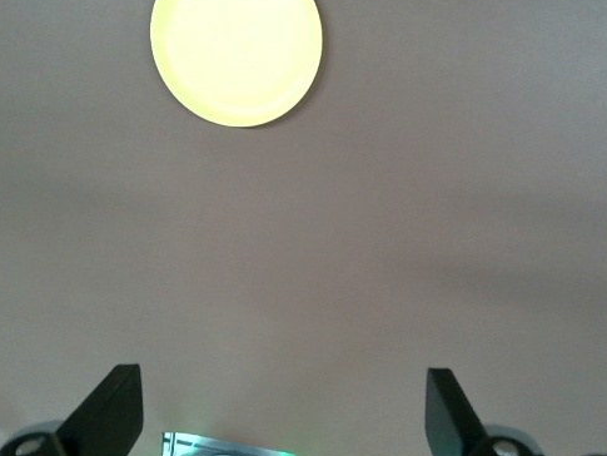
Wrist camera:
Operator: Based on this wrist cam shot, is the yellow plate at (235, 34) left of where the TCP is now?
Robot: Yes.
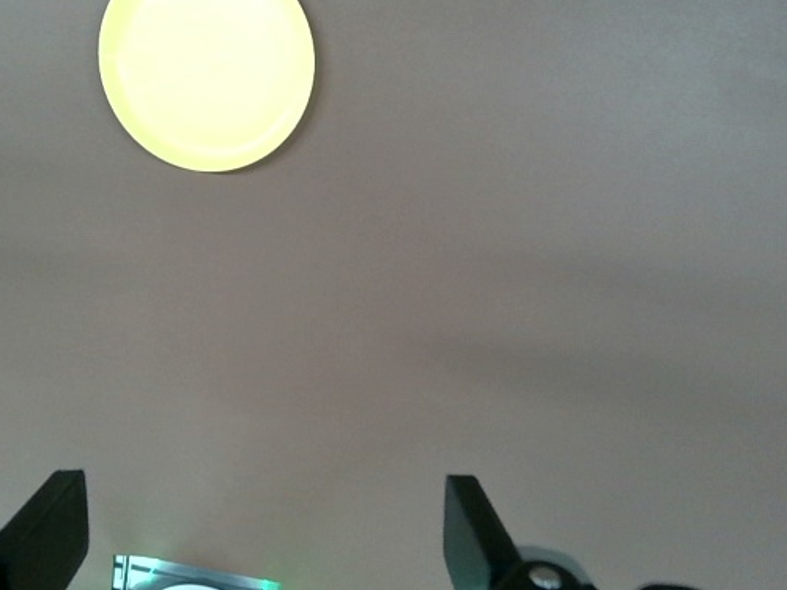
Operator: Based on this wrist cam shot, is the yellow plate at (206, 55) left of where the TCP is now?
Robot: Yes.
